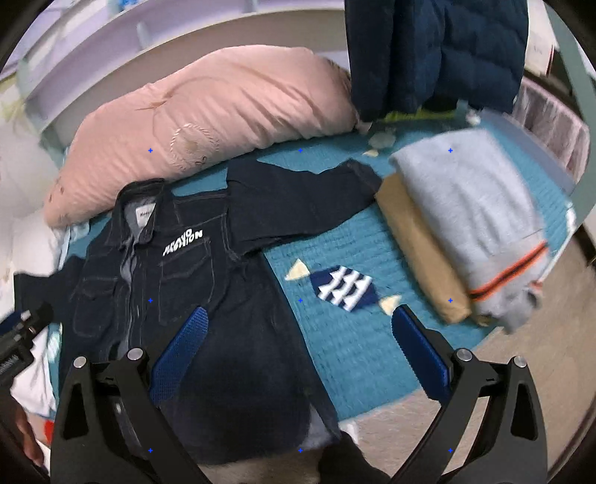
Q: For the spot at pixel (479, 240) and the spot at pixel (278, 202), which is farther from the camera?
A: My answer is the spot at pixel (278, 202).
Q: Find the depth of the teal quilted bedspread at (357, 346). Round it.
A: 26 cm, roughly.
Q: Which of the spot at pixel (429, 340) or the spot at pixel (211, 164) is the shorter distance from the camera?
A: Going with the spot at pixel (429, 340).
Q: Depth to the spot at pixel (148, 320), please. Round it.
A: 30 cm.
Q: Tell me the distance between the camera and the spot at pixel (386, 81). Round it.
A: I'd say 33 cm.
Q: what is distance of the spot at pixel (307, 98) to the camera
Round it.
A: 42 cm, roughly.
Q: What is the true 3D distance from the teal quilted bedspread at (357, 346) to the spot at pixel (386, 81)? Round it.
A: ~44 cm
